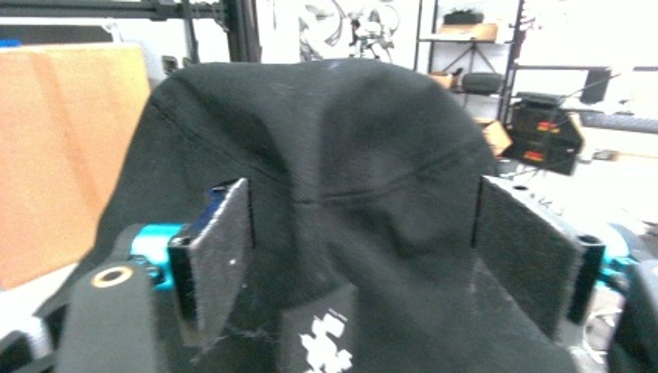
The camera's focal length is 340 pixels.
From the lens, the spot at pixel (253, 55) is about 1.08 m away.
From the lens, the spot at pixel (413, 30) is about 2.90 m away.
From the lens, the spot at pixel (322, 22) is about 2.59 m away.
